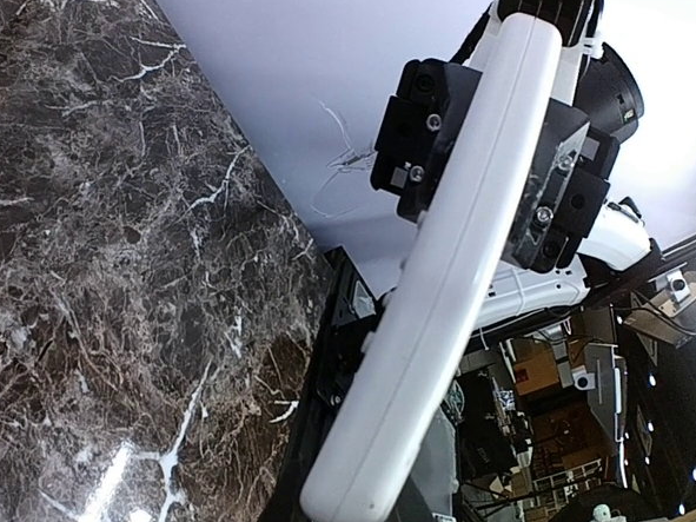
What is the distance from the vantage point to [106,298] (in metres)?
0.25

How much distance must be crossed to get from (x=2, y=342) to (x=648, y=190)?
2.783 feet

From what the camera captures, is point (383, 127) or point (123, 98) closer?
point (383, 127)

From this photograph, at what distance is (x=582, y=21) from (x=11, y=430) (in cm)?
32.7

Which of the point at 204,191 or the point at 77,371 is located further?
the point at 204,191

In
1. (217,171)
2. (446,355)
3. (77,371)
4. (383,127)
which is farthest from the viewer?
(217,171)

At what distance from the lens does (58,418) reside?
182mm

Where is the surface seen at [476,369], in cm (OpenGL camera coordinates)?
(126.4, -106.1, -374.8)

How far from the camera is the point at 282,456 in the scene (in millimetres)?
351

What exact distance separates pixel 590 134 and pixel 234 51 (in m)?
0.54

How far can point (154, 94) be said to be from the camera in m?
0.38

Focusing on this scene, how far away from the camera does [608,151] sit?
0.470 feet

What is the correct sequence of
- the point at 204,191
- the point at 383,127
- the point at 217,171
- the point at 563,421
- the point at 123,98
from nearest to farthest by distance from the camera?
the point at 383,127 < the point at 123,98 < the point at 204,191 < the point at 217,171 < the point at 563,421

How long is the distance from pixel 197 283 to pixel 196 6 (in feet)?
1.44

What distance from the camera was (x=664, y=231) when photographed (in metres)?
0.60

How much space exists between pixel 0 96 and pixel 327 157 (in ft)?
1.57

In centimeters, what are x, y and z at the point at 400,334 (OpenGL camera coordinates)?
(0.9, -1.3, -6.9)

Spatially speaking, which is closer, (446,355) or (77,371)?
(446,355)

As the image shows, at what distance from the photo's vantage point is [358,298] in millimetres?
663

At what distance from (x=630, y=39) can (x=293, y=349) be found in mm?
666

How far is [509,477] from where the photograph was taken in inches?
147.12

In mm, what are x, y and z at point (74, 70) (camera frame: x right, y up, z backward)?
(-246, 173, -279)

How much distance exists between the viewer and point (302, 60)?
21.34 inches
